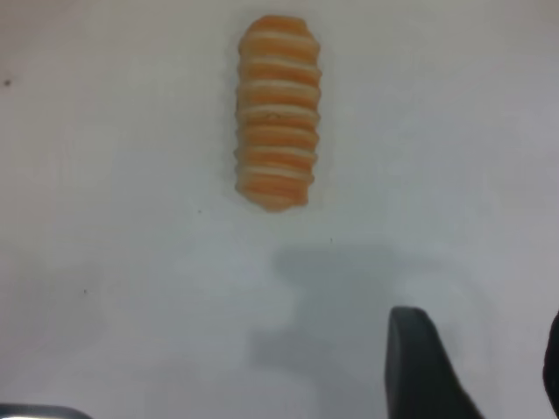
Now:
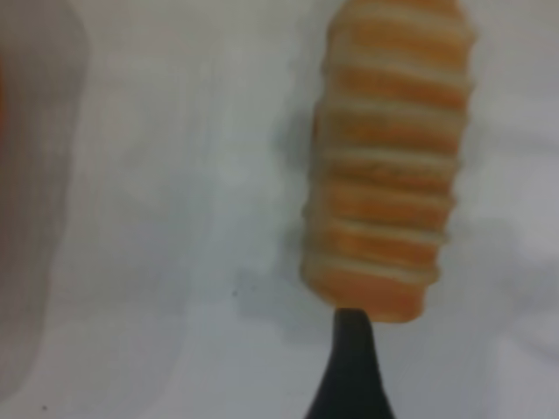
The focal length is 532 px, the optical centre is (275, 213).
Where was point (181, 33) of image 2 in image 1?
[155, 60]
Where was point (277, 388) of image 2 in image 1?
[229, 266]
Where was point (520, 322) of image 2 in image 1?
[374, 212]
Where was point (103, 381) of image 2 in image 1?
[120, 271]
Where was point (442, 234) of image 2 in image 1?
[310, 153]
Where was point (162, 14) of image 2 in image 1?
[143, 51]
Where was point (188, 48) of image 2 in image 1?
[160, 68]
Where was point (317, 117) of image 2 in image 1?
[236, 96]
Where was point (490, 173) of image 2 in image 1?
[344, 126]
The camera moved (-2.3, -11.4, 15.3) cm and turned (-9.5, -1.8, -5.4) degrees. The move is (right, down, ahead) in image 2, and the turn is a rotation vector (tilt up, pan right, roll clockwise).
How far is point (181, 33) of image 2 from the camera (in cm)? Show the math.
In image 1: (155, 60)
Lens distortion: small
Corrected for the turn = (155, 60) rotated by (9.5, 1.8, 5.4) degrees = (185, -51)
Disparity in y = -51 - 33 = -84 px
Pixels from centre = -51 - 213 = -264 px
Depth = (focal length × move down - pixels from centre × move ahead) / disparity = (532 × (-11.4) - (-264) × 15.3) / (-84) = (-6064.8 - (-4039.2)) / (-84) = -2025.6 / (-84) = 24.1 cm
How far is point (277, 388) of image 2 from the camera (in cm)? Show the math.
In image 1: (229, 266)
Lens distortion: small
Corrected for the turn = (229, 266) rotated by (9.5, 1.8, 5.4) degrees = (245, 174)
Disparity in y = 174 - 388 = -214 px
Pixels from centre = 174 - 213 = -39 px
Depth = (focal length × move down - pixels from centre × move ahead) / disparity = (532 × (-11.4) - (-39) × 15.3) / (-214) = (-6064.8 - (-596.7)) / (-214) = -5468.1 / (-214) = 25.6 cm
